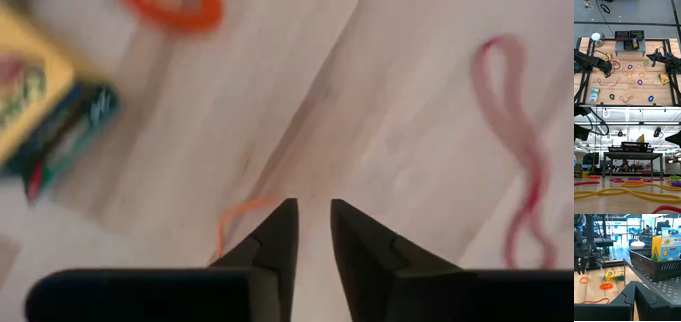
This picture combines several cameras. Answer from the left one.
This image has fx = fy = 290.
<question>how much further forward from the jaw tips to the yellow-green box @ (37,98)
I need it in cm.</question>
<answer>Something like 2.7 centimeters.</answer>
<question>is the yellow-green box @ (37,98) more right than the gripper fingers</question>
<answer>No</answer>
